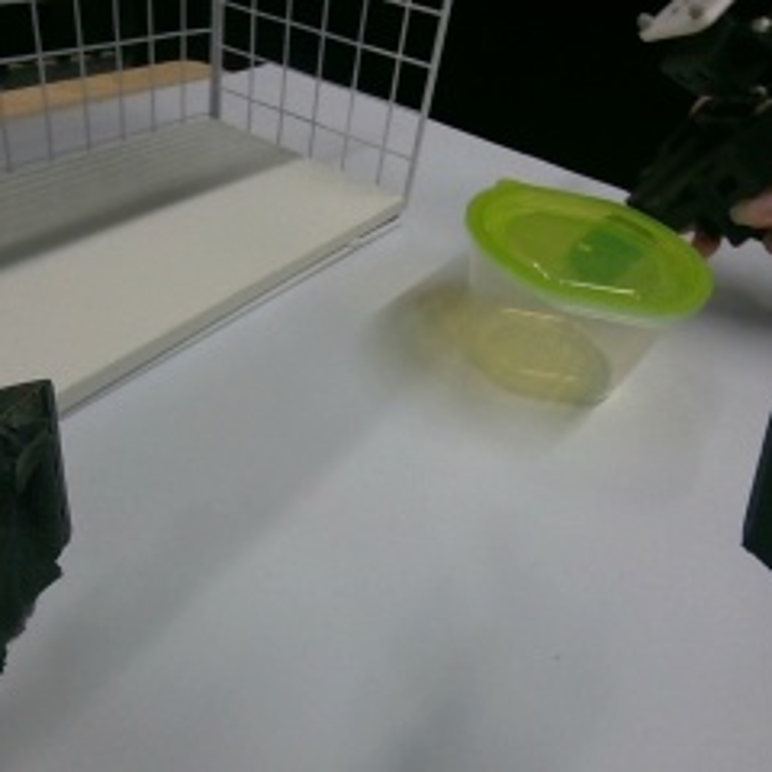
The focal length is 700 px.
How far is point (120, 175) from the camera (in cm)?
37.8
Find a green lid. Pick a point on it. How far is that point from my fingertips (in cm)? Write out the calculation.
Where the fingertips would meet: pixel (400, 433), depth ≈ 11.4 cm
Green lid: pixel (590, 252), depth ≈ 32.0 cm
Forward = object depth − fingertip depth = 32.0 − 11.4 = 20.6 cm
Right of the fingertips ≈ 10.5 cm
Down from the fingertips ≈ -6.9 cm
Total distance = √(forward² + right² + down²) = √(20.6² + 10.5² + (-6.9)²) = 24.1 cm
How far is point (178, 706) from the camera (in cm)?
18.0
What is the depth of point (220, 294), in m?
0.306
